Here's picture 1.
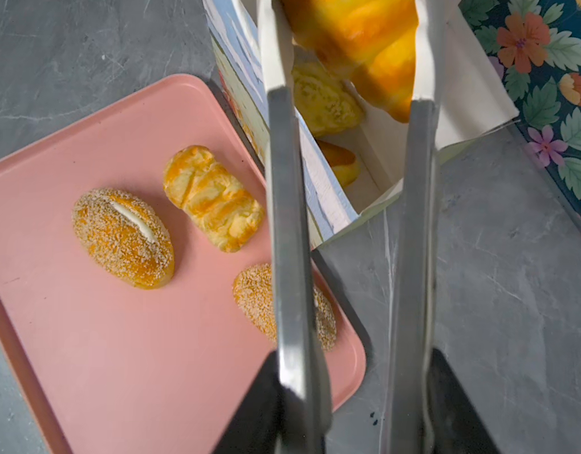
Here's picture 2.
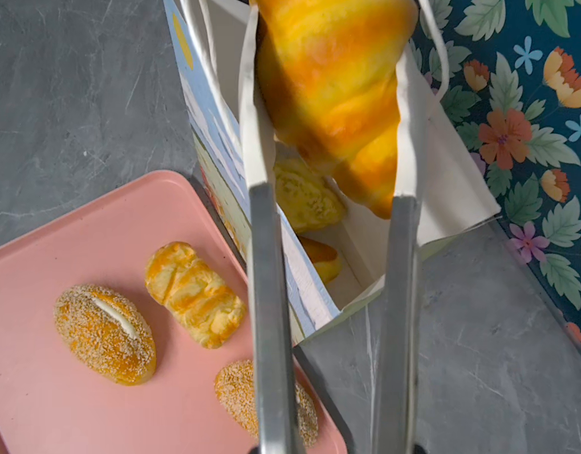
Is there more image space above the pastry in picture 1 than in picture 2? no
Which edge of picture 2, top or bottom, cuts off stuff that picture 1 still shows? bottom
